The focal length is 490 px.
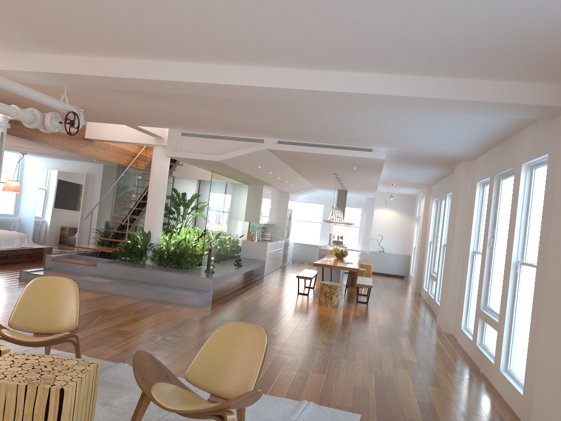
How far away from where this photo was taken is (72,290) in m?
4.40

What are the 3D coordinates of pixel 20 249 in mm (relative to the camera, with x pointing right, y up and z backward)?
(-5191, -782, -9702)

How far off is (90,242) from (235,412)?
10148 millimetres

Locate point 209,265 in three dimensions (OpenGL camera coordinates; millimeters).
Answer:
(-1288, -982, -8749)

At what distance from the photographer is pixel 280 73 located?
422cm

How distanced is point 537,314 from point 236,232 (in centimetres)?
844

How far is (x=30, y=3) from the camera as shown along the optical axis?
340 cm

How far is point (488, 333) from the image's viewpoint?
19.1 feet

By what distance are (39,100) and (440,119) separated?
160 inches

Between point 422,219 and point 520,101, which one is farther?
point 422,219

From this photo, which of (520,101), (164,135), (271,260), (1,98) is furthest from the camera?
(271,260)

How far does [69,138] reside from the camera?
28.8 feet

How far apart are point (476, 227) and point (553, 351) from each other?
150 inches

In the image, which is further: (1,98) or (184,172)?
(184,172)

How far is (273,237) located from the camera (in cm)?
1484

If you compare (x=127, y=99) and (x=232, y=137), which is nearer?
(x=127, y=99)

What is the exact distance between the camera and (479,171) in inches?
275

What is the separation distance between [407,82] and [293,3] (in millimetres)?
1487

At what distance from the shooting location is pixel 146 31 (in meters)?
3.69

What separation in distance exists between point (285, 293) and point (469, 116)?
584 cm

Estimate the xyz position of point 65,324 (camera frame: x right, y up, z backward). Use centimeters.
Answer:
(-187, -100, -423)

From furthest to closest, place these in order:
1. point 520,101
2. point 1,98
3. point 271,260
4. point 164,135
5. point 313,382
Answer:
1. point 271,260
2. point 164,135
3. point 1,98
4. point 313,382
5. point 520,101

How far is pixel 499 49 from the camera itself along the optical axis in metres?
3.27
